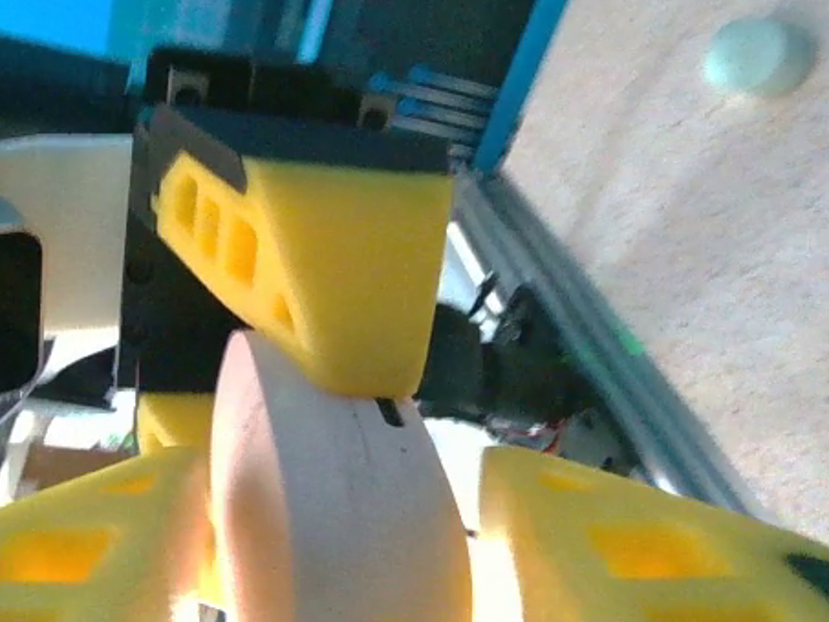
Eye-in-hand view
In the picture, does the path from the case @ (x=330, y=483) to the mint earbud go down or up? -> Up
Which way — left or right — should the gripper slide to avoid the mint earbud? -> Left
To get the case @ (x=330, y=483) over to the mint earbud, would it have to go right or left in the image? -> Right
The mint earbud is the goal; which way does the case @ (x=330, y=483) move relative to the camera: farther or closer? -> Farther
